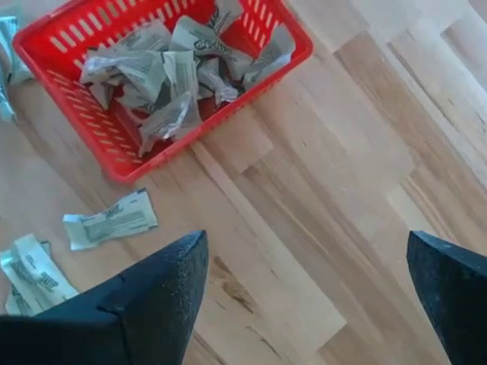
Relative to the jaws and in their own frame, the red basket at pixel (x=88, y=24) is 5.4 inches left, 3.1 inches up and 5.8 inches forward.
